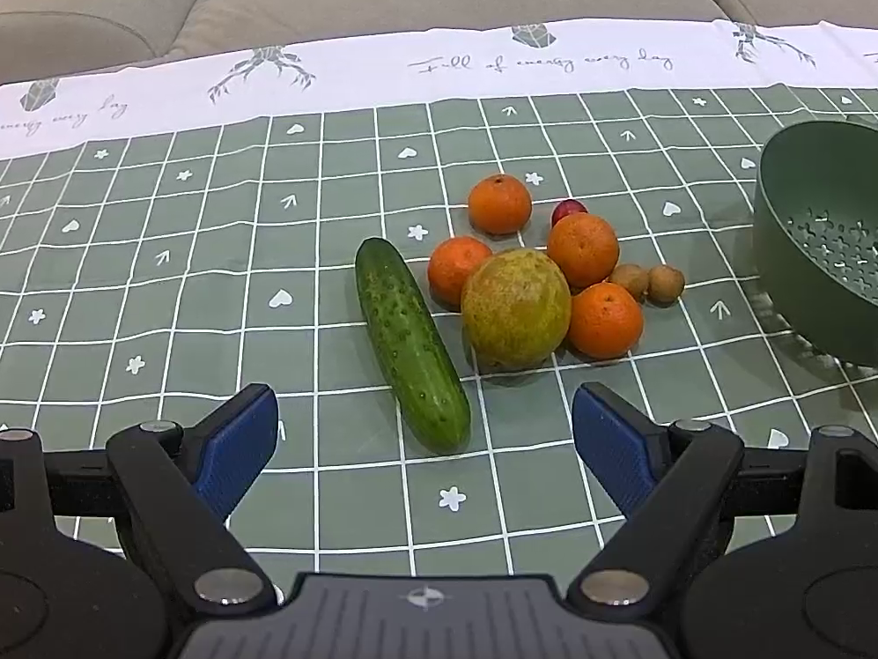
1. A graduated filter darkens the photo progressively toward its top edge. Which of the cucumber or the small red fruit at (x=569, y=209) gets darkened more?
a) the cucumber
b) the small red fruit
b
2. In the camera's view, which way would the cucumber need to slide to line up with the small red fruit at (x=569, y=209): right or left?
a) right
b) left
a
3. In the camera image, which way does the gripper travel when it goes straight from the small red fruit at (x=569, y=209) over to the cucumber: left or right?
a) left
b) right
a
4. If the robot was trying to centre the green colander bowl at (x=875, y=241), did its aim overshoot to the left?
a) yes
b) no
a
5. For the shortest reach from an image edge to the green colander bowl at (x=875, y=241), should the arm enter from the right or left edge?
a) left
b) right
b
